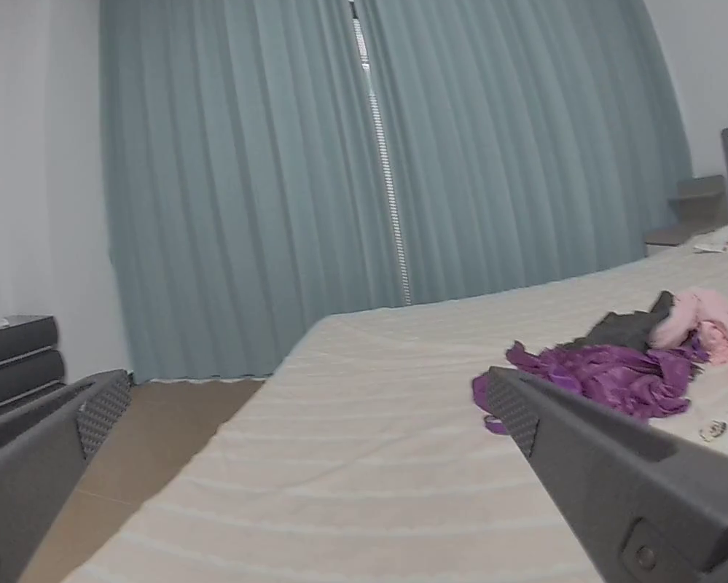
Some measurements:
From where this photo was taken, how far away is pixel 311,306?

Somewhere near 1.89 metres.

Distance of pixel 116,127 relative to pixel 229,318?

They're about 1.34 metres apart.

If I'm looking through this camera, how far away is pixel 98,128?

1.79 metres or so.

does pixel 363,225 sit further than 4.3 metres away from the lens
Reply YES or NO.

NO

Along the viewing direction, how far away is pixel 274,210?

Estimated at 1.82 metres.

